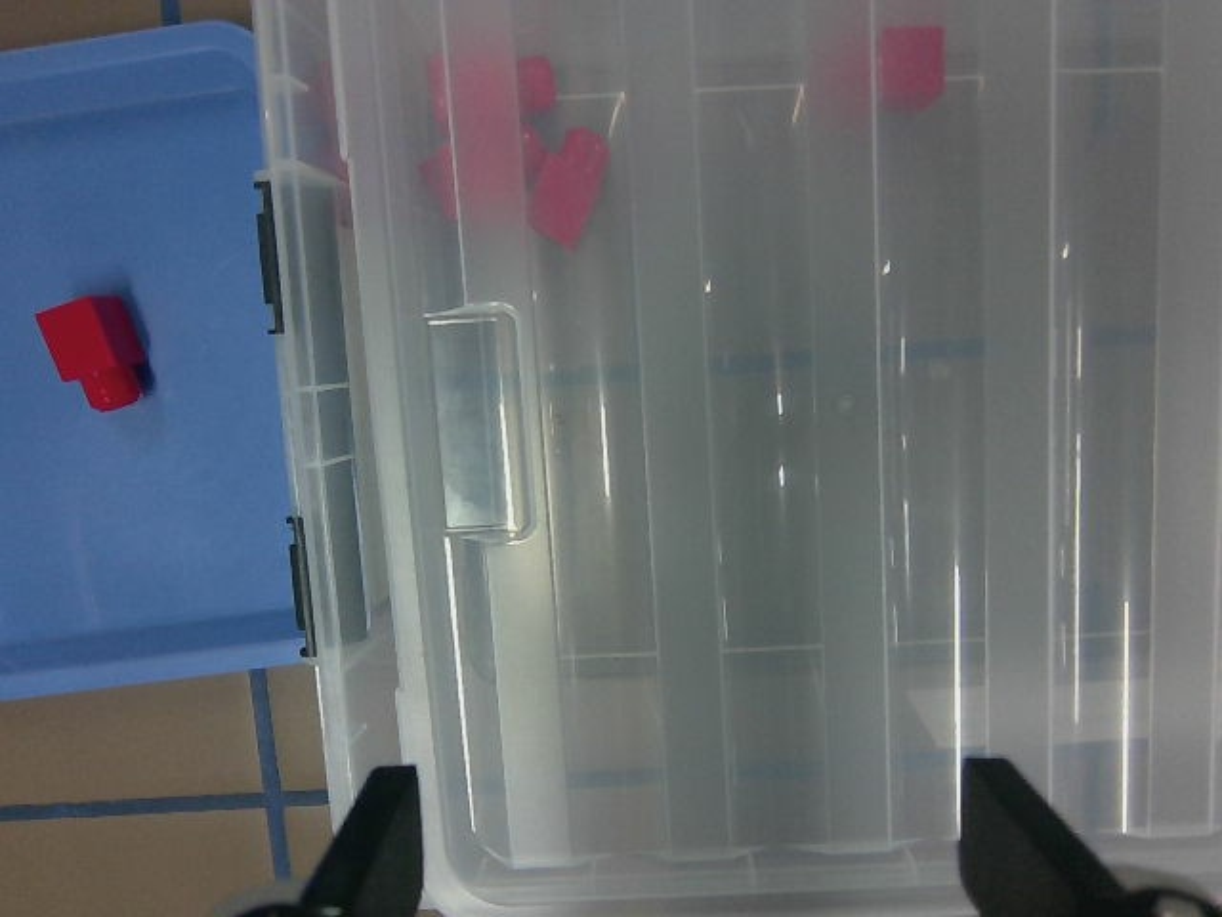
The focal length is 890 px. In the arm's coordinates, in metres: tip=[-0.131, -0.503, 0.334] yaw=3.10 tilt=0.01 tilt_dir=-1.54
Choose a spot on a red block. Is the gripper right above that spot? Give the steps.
Red block: at (90, 335)
Spot straight below the gripper: (644, 506)
Gap right in the picture ≈ -0.283 m
Gap up in the picture ≈ 0.097 m
Picture right, in the arm's axes = (cos(yaw), sin(yaw)) = (cos(3.10), sin(3.10)) = (-0.999, 0.042)
Picture up, in the arm's axes = (-sin(yaw), cos(yaw)) = (-0.042, -0.999)
Move = gap right × picture right + gap up × picture up = -0.283 × (-0.999, 0.042) + 0.097 × (-0.042, -0.999) = (0.279, -0.109) m
Goal = tip + move = (-0.131, -0.503) + (0.279, -0.109) = (0.148, -0.612) m
Length of the move = √(0.279² + (-0.109)²) = 0.300 m
Lined up (within 0.02 m)? 0.300 ≥ 0.02, so no
